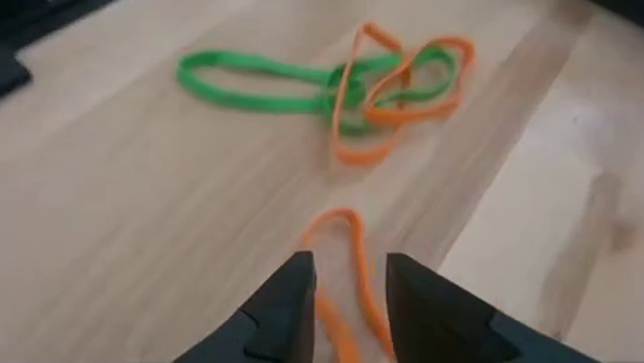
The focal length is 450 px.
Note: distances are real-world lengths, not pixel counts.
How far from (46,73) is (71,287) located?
3.66 inches

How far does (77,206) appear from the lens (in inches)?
5.75

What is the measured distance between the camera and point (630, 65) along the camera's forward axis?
0.826ft

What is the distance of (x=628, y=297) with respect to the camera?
16.6 centimetres

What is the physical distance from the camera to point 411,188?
0.176 metres

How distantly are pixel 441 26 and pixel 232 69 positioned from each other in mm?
116

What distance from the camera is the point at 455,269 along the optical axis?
0.522ft

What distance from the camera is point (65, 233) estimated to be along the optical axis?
0.140 metres

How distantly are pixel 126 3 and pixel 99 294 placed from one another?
0.461 ft

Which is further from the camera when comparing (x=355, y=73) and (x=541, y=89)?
(x=541, y=89)

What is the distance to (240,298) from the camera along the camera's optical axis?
0.456 ft

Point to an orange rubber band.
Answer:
[345,240]

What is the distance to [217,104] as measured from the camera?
0.182m

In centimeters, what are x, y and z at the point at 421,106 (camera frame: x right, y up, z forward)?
(4.3, 3.2, 19.8)

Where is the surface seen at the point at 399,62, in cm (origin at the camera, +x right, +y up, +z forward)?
(3.4, 5.3, 20.3)

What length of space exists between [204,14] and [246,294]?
0.138 meters

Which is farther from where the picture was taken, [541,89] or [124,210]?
[541,89]

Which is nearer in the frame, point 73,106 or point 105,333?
point 105,333
